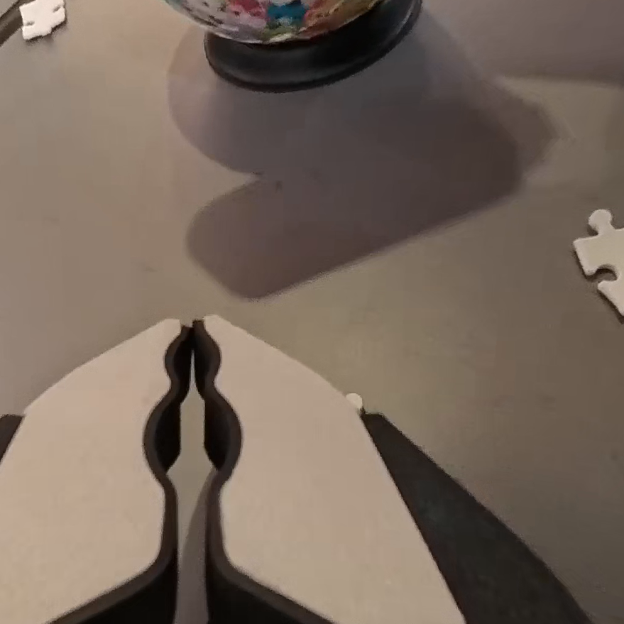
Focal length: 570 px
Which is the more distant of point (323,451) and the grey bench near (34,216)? the grey bench near (34,216)
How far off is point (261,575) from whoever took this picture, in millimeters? 67 mm
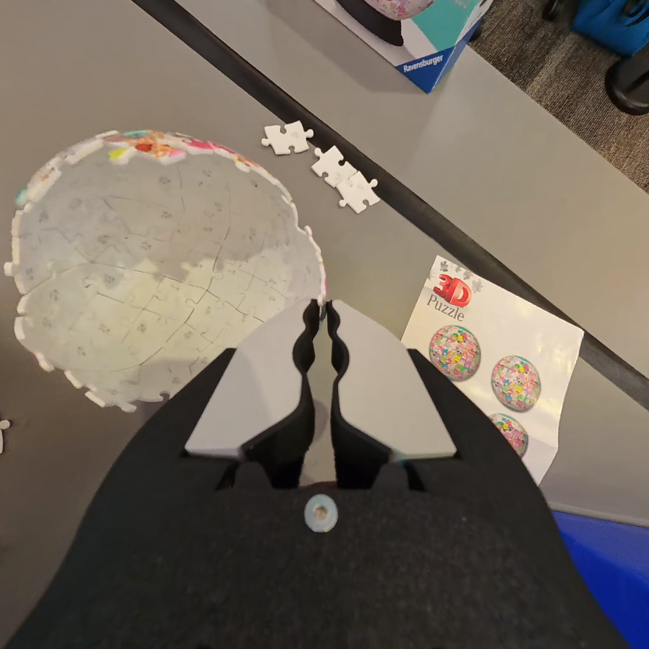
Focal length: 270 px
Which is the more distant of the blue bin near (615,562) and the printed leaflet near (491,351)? the printed leaflet
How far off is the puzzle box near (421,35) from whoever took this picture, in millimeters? 214 mm
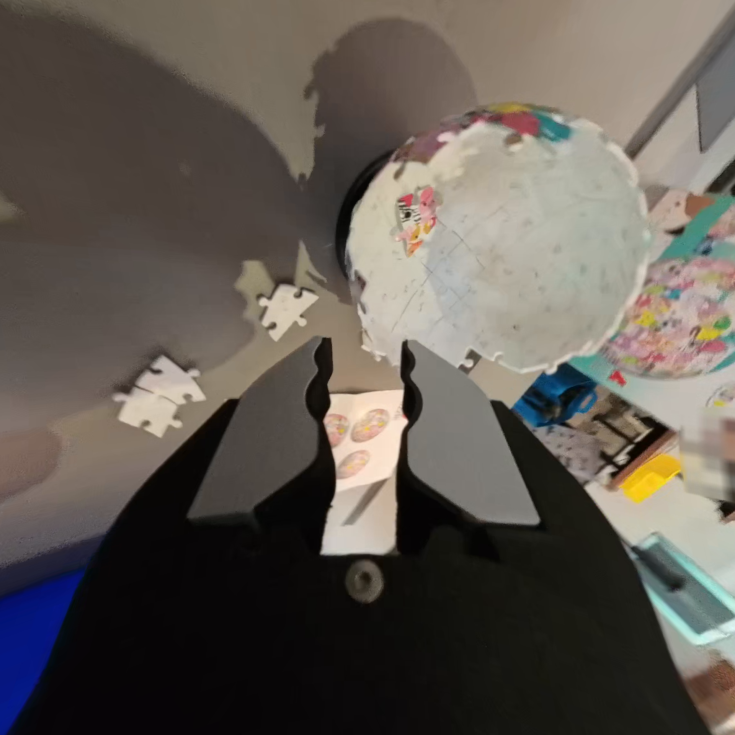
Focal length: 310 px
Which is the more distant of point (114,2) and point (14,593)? point (14,593)
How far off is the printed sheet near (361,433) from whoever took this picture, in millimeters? 315 mm
